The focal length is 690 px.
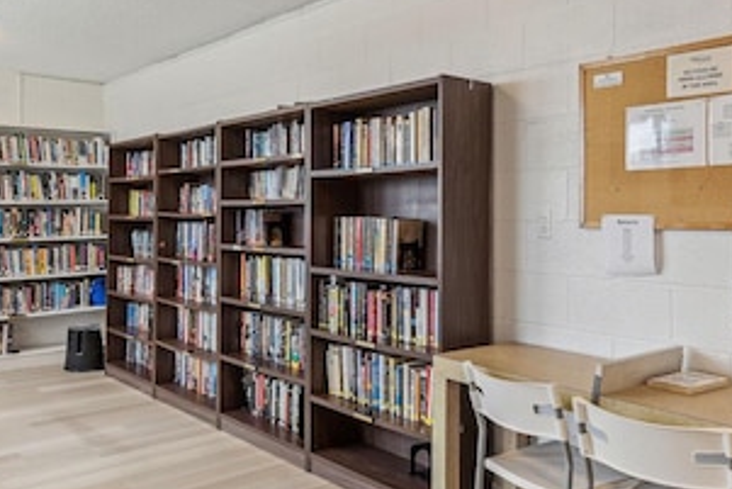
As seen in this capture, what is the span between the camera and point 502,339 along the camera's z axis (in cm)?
302

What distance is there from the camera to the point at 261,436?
153 inches

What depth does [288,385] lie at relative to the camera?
3923 millimetres

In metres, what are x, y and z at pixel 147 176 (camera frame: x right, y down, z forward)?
(-1.71, -0.53, 5.45)

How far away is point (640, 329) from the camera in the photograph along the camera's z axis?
2527 mm

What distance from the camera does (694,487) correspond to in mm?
1725

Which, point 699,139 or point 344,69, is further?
point 344,69

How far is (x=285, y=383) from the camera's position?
395cm

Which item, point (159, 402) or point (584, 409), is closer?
point (584, 409)

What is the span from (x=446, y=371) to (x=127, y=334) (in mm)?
3736

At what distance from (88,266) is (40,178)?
0.86 m

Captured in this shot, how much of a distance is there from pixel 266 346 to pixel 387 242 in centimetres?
128

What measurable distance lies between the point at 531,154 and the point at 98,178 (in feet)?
15.4

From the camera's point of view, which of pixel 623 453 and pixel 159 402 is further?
pixel 159 402

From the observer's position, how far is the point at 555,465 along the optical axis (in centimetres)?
237

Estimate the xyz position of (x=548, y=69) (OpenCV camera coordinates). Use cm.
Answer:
(74, -71, 282)

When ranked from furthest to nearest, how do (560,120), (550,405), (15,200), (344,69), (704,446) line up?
(15,200) > (344,69) > (560,120) > (550,405) > (704,446)

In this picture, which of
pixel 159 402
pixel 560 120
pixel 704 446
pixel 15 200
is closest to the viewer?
pixel 704 446

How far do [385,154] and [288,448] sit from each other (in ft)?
5.43

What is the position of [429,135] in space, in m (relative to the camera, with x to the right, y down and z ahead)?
(0.28, -0.48, 3.08)

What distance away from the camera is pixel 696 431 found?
1702mm

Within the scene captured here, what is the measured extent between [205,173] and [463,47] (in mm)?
2405

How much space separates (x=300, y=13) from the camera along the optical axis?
4144 millimetres
